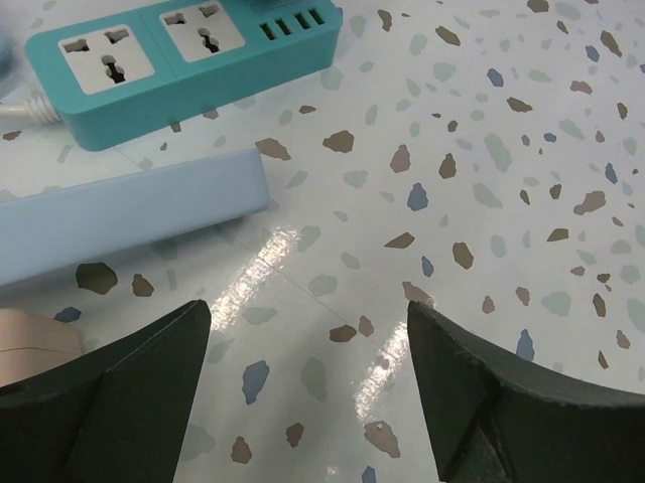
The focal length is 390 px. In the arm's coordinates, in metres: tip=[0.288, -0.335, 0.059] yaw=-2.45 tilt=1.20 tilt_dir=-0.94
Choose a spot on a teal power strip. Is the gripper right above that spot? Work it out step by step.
Teal power strip: pixel (122, 75)
Going straight down, the gripper lands at: (295, 328)
Gap right in the image ≈ -0.090 m
Gap up in the image ≈ 0.112 m
Image right, in the arm's axes = (cos(yaw), sin(yaw)) = (cos(-2.45), sin(-2.45)) = (-0.770, -0.638)
Image up, in the arm's axes = (-sin(yaw), cos(yaw)) = (0.638, -0.770)
Move = gap right × image right + gap up × image up = -0.090 × (-0.770, -0.638) + 0.112 × (0.638, -0.770) = (0.141, -0.029) m
Goal = tip + move = (0.288, -0.335) + (0.141, -0.029) = (0.429, -0.364) m
Distance to move = √(0.141² + (-0.029)²) = 0.144 m
Lined up (within 0.02 m)? 0.144 ≥ 0.02, so no
